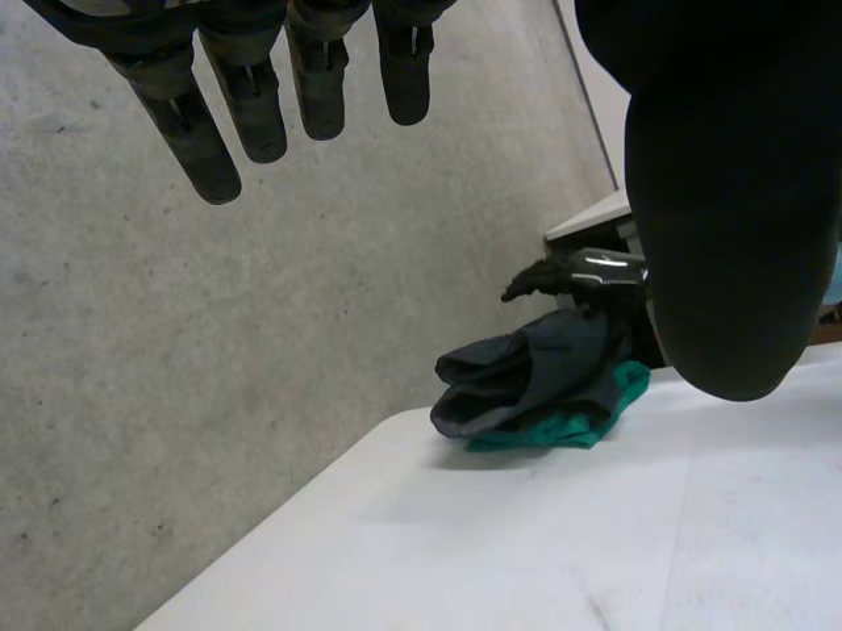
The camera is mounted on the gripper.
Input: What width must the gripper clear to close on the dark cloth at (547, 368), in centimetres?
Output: About 10.6 centimetres, judging by the image.
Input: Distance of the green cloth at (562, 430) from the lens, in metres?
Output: Approximately 0.562 metres.
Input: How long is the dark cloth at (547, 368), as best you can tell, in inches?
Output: Somewhere around 8.2 inches.
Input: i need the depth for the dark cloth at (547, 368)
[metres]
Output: It's 0.536 metres away.
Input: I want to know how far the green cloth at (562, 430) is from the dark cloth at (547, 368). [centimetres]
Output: Close to 7.8 centimetres.
